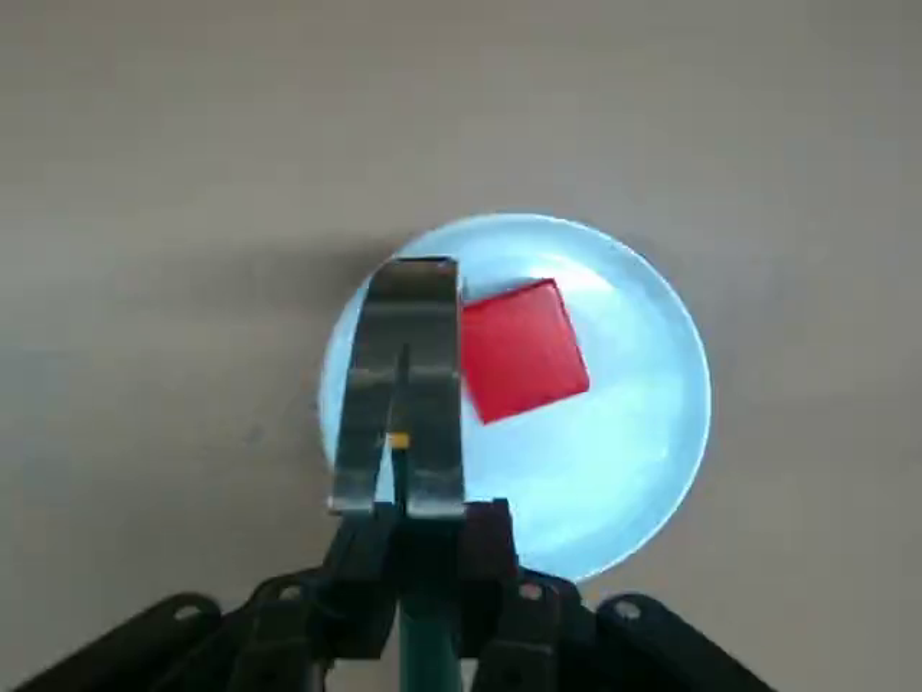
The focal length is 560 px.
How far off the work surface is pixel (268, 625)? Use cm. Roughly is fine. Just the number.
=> 19
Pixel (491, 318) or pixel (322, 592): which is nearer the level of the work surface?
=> pixel (491, 318)
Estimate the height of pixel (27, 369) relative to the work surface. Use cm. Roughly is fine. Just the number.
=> 0
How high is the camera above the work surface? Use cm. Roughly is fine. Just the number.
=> 27
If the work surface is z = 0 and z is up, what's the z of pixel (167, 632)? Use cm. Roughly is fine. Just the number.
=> 19
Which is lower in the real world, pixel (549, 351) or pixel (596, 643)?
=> pixel (549, 351)
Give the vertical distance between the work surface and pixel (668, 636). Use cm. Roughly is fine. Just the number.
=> 19
